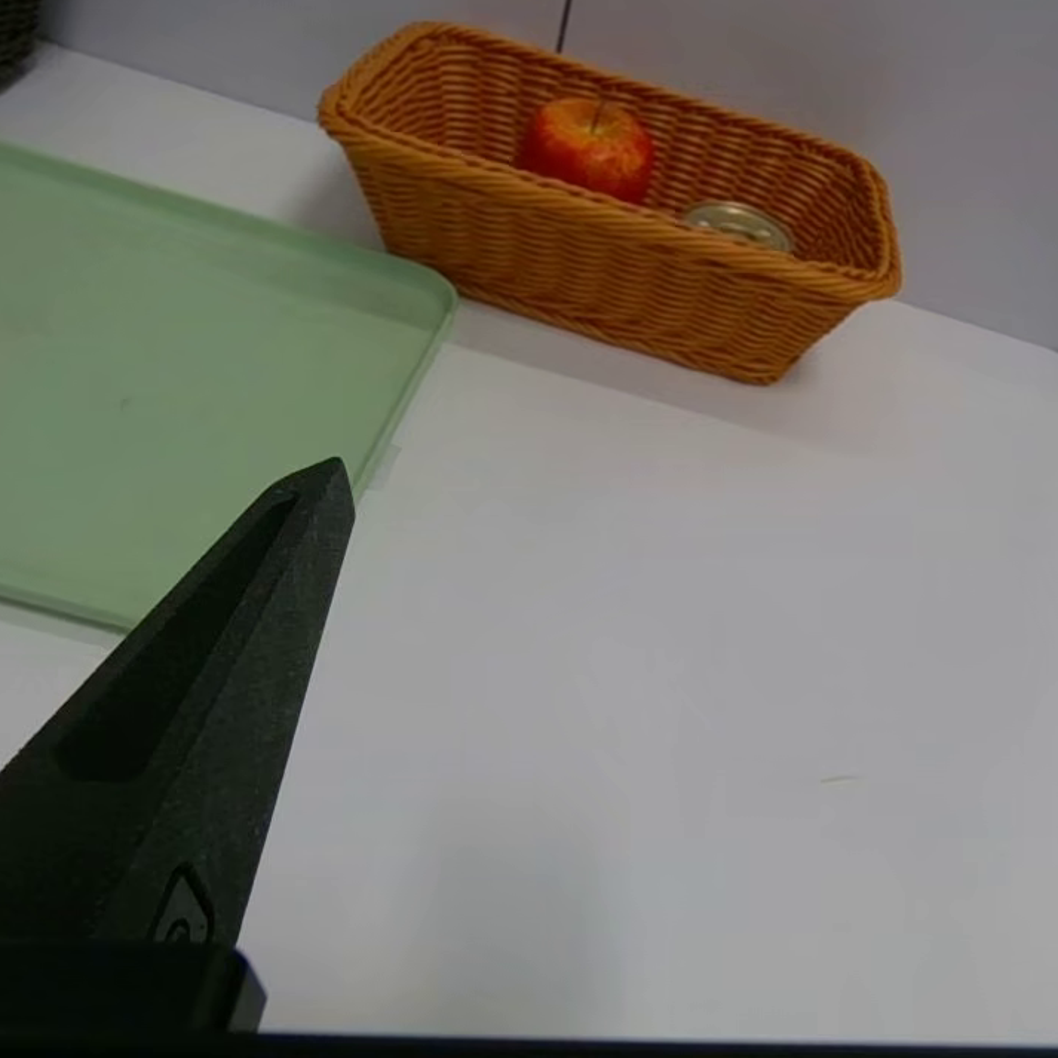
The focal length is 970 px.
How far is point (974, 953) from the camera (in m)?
0.312
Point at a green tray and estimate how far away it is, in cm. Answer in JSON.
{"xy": [24, 355], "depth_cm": 39.8}
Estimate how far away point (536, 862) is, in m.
0.296
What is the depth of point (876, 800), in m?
0.347
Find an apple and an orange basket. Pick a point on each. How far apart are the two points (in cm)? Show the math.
Apple: at (585, 140), depth ≈ 52.2 cm
Orange basket: at (591, 261), depth ≈ 47.8 cm
Gap across the image ≈ 7.9 cm
Depth gap = 52.2 - 47.8 = 4.4 cm
Distance = sqrt(gap across the image^2 + depth gap^2) = sqrt(7.9^2 + 4.4^2) = 9.0 cm
